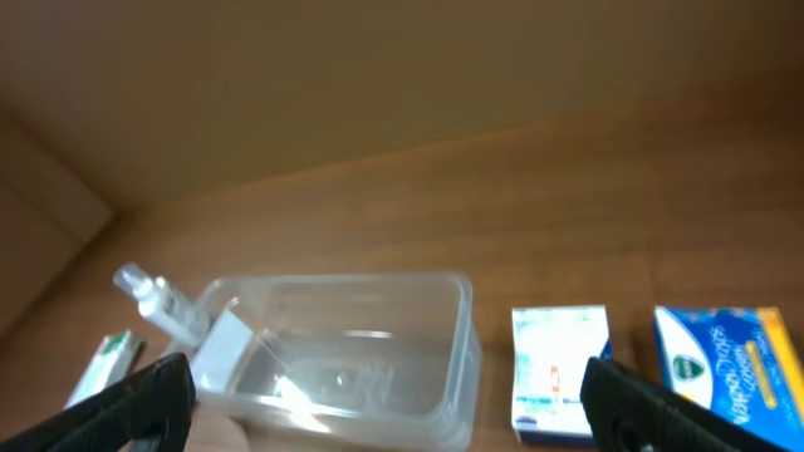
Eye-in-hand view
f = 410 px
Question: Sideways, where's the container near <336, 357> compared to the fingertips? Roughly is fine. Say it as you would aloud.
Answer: left by seven centimetres

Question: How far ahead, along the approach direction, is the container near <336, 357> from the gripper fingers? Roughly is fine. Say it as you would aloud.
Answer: twenty-nine centimetres

